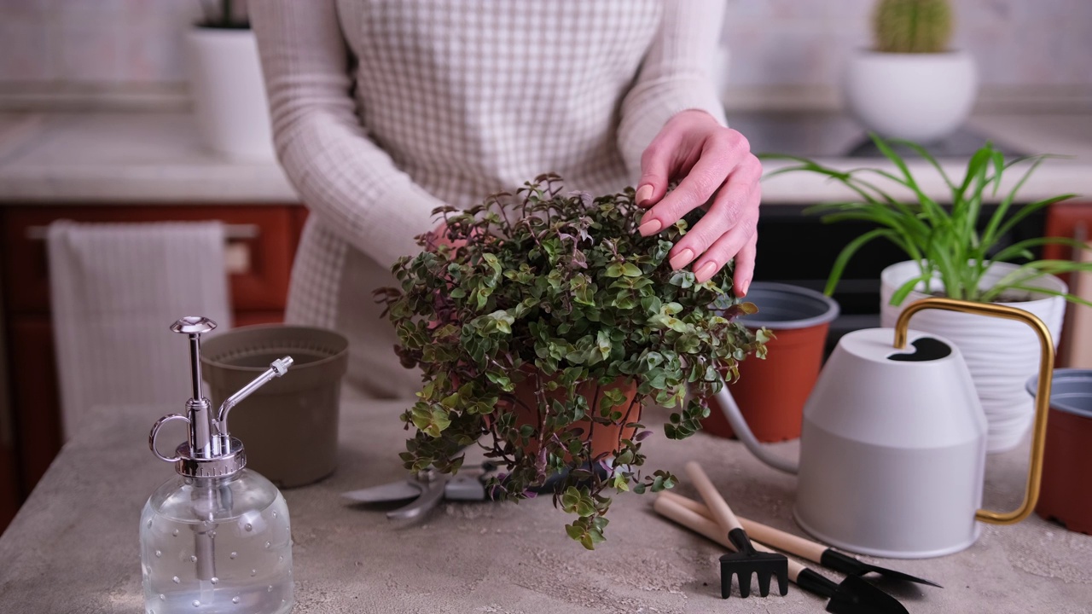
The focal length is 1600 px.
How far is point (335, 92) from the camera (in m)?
1.504
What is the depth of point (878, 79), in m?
2.275
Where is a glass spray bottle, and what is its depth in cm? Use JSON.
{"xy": [214, 515], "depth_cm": 103.6}
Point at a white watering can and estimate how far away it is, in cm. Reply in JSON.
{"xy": [899, 443], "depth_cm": 111.9}
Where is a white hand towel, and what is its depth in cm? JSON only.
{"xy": [130, 308], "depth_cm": 216.3}
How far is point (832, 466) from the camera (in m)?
1.152
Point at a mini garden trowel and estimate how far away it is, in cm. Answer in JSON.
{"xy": [798, 574], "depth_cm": 110.5}
